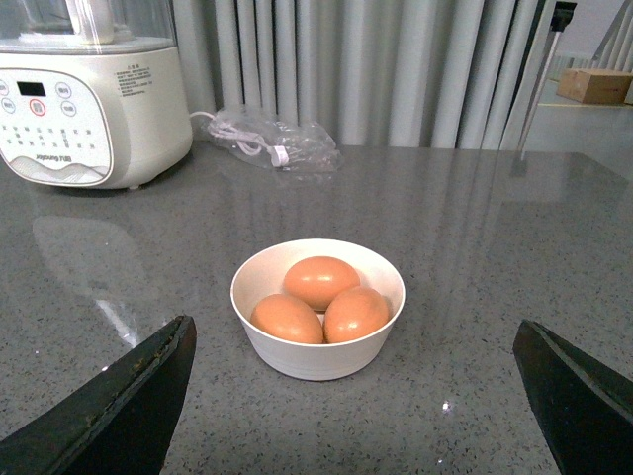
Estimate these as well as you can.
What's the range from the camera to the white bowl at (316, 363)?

23.9 cm

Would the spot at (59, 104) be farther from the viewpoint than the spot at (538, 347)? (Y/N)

Y

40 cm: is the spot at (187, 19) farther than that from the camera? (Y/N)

Y

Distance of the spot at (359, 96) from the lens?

68.4 cm

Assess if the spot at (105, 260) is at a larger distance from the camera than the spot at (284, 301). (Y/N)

Y

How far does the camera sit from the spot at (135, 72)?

44.9 cm

